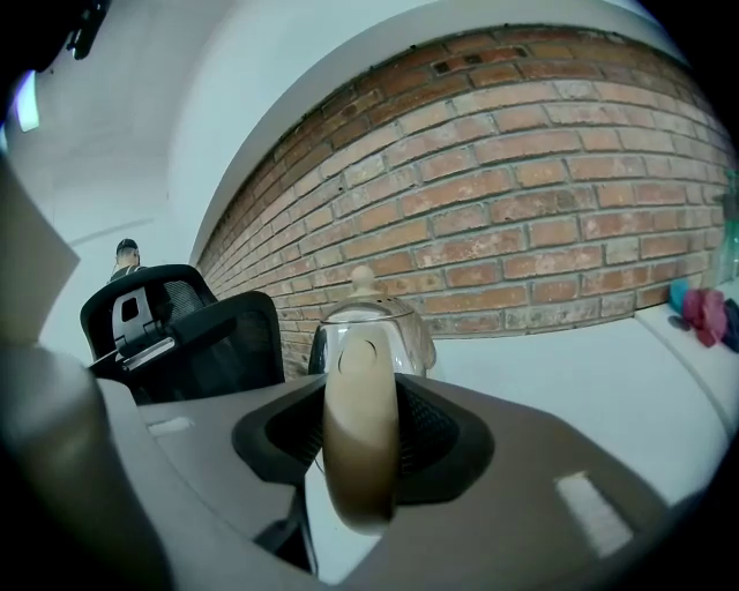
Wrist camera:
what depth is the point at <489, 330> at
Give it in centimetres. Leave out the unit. 35.8
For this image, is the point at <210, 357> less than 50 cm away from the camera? Yes.
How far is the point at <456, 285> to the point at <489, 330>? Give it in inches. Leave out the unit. 5.4
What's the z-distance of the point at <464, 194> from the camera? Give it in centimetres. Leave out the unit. 29.8
